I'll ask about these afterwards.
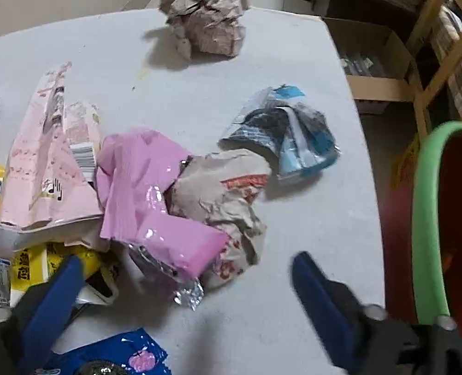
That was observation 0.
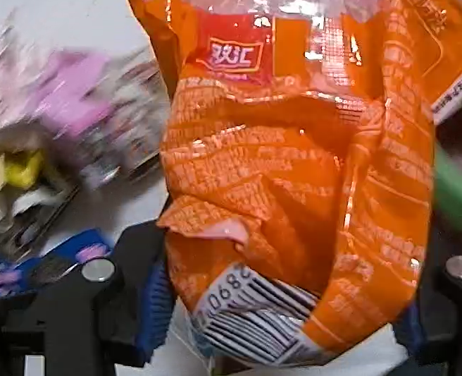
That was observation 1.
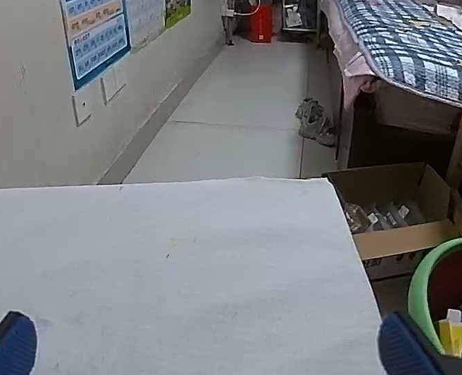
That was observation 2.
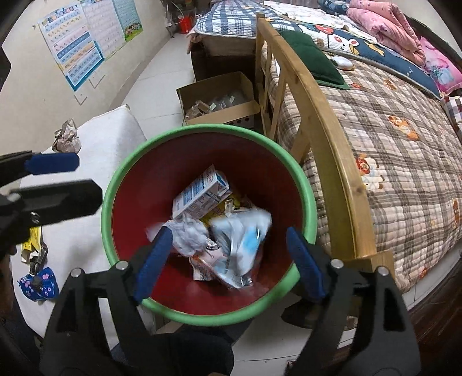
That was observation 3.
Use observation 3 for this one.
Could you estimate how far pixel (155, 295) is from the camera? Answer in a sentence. The z-distance from the camera to pixel (155, 295) is 15.9cm.
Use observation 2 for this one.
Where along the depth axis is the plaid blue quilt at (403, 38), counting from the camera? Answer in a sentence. The plaid blue quilt at (403, 38) has a depth from the camera of 110.7cm.
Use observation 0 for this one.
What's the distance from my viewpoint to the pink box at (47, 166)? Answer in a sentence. The pink box at (47, 166) sits 11.8cm from the camera.
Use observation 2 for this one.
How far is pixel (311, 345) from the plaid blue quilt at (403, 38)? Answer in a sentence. The estimated distance from the plaid blue quilt at (403, 38) to pixel (311, 345) is 103.8cm.
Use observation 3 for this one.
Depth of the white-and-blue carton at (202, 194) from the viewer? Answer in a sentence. Along the camera's viewing axis, the white-and-blue carton at (202, 194) is 27.1cm out.
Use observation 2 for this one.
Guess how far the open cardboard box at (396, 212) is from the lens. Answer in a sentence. The image puts the open cardboard box at (396, 212) at a depth of 100.2cm.
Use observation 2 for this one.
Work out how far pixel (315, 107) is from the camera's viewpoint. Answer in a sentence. The camera is separated from pixel (315, 107) by 169.1cm.
